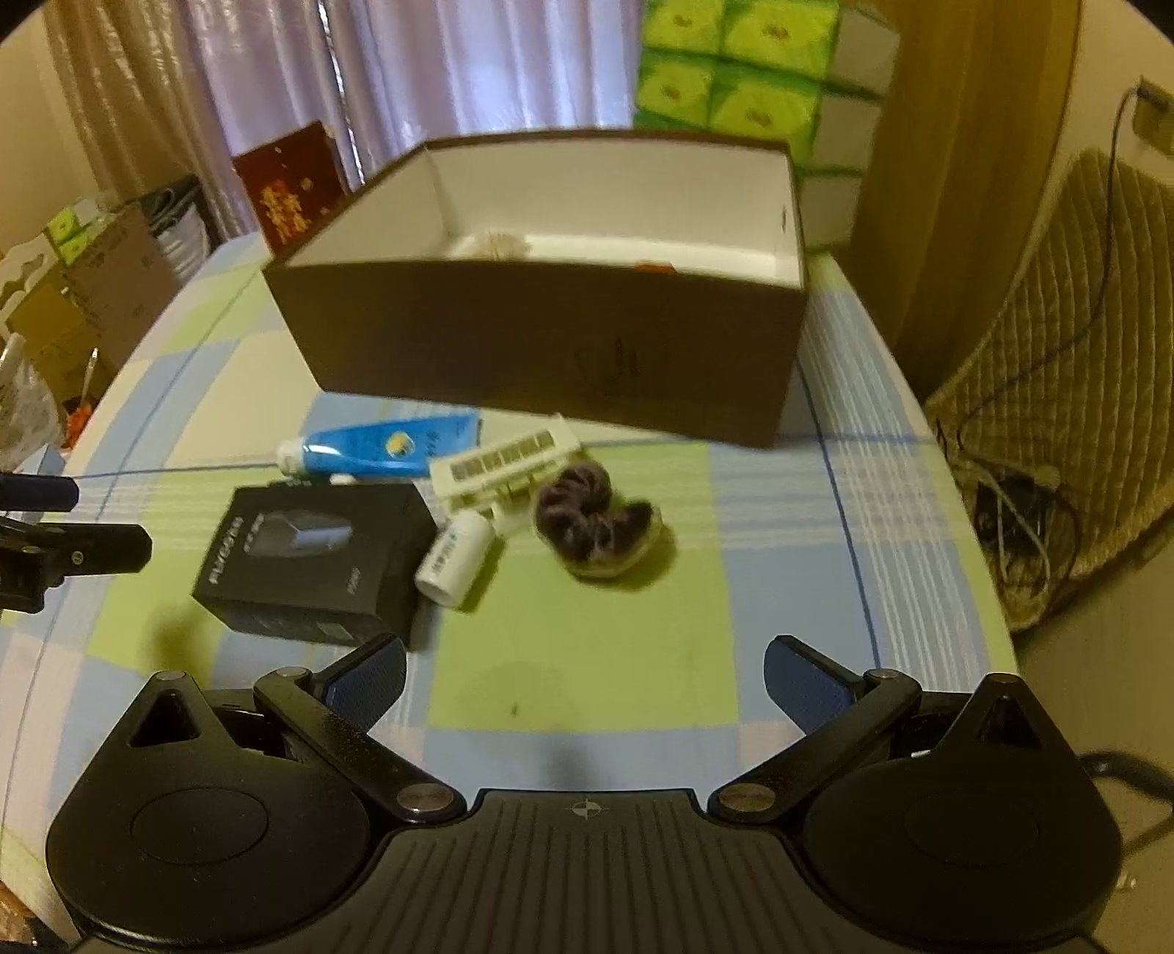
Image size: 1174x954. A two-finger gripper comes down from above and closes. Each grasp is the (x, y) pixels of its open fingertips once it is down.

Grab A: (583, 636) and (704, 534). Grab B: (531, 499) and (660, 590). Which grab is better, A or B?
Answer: B

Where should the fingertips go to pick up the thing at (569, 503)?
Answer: [[520, 546], [679, 527]]

